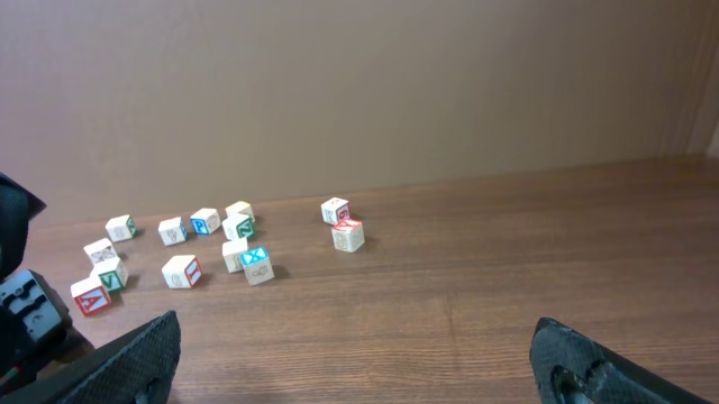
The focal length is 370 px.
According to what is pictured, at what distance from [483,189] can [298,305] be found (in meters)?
0.351

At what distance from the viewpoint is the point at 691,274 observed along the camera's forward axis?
1.150 ft

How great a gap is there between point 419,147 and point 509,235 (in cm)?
21.8

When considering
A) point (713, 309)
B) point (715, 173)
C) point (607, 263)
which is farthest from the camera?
point (715, 173)

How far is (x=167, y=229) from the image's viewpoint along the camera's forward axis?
1.779 feet

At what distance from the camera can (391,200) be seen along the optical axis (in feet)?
1.924

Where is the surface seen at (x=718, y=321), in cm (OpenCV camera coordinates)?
(29.8, 9.9, 29.8)

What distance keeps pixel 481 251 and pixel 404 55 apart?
1.005ft

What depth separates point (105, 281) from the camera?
1.470 ft

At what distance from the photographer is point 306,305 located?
15.23 inches

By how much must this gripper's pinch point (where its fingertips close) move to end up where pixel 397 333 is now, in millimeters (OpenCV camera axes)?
(38, 87, 240)

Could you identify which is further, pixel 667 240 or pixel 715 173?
pixel 715 173

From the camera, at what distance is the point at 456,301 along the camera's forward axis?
36.1 centimetres

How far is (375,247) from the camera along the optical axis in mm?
470

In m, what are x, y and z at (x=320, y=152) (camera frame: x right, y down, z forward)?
(-0.059, -0.082, 0.610)

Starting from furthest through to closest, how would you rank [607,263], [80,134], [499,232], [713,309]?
[80,134], [499,232], [607,263], [713,309]

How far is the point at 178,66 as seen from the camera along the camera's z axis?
553 mm

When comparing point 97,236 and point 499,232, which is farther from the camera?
point 97,236

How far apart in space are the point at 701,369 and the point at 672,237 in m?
0.192

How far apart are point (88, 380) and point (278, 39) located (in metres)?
0.544

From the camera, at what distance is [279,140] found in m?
0.603

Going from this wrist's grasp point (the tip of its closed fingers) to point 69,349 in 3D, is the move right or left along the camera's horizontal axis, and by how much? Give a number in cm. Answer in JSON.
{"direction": "left", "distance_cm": 20.9}

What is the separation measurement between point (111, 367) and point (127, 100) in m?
0.631

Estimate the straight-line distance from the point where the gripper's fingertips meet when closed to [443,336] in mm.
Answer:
259

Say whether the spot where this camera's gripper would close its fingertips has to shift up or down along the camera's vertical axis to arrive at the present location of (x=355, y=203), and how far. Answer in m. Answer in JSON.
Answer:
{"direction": "up", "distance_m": 0.031}

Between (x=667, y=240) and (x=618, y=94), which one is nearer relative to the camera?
(x=667, y=240)

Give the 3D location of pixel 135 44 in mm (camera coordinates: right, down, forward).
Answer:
(-329, -234, 539)
